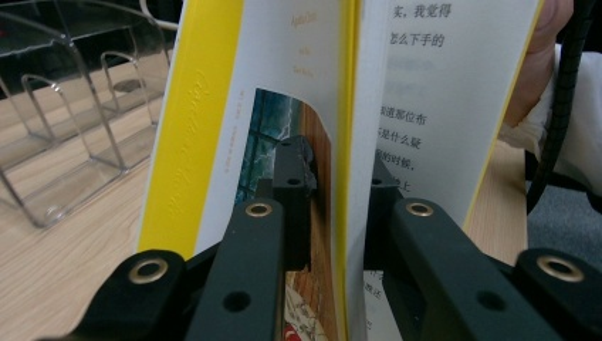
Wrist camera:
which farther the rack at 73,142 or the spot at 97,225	the rack at 73,142
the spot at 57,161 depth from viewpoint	301 mm
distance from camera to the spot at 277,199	84 mm
